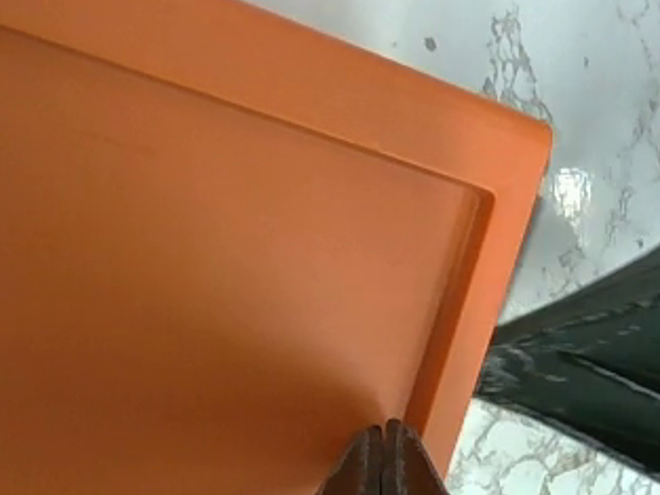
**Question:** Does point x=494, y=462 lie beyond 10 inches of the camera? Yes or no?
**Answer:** yes

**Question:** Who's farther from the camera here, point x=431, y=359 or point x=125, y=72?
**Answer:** point x=431, y=359

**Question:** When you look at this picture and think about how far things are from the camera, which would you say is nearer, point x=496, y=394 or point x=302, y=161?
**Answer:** point x=302, y=161

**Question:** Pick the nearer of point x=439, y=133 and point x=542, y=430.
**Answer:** point x=439, y=133

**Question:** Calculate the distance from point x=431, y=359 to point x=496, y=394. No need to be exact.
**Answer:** roughly 5 inches

